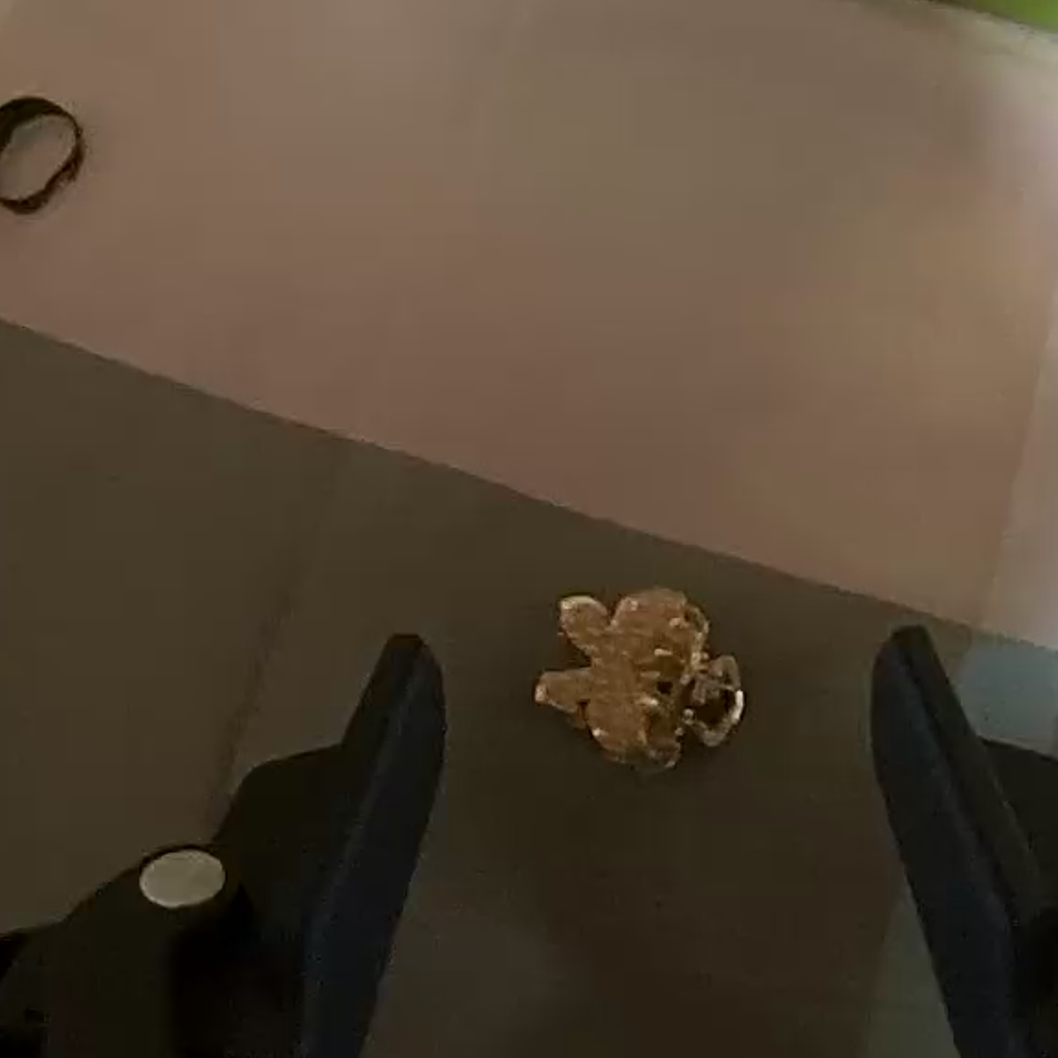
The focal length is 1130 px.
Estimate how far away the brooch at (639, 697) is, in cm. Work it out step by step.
Physical size ~ 2.2 cm
Opposite edges: (621, 763), (671, 589)
Apparent size = sqrt((671 - 621)**2 + (763 - 589)**2) = 181 px
Distance from the camera = focal length * physical size / apparent size = 1130 * 2.2 / 181 = 13.7 cm
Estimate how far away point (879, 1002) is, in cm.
12.1
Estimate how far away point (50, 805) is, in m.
0.13
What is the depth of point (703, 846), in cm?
12.9
